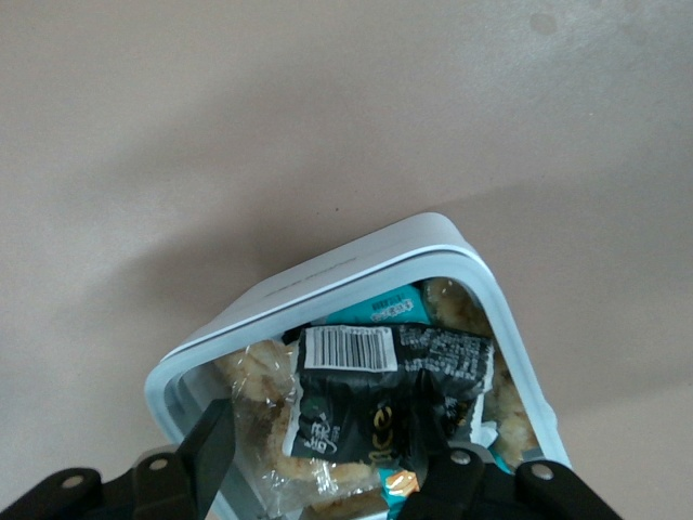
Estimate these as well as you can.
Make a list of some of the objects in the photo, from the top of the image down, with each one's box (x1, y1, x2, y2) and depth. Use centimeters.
- white plastic bin: [145, 213, 570, 520], 17.7 cm
- clear wrapped cracker: [422, 277, 538, 469], 16.7 cm
- teal snack package: [325, 285, 431, 325], 16.9 cm
- black snack package: [283, 324, 493, 466], 15.5 cm
- clear wrapped cracker: [214, 340, 379, 517], 18.6 cm
- teal snack package: [378, 468, 419, 520], 18.3 cm

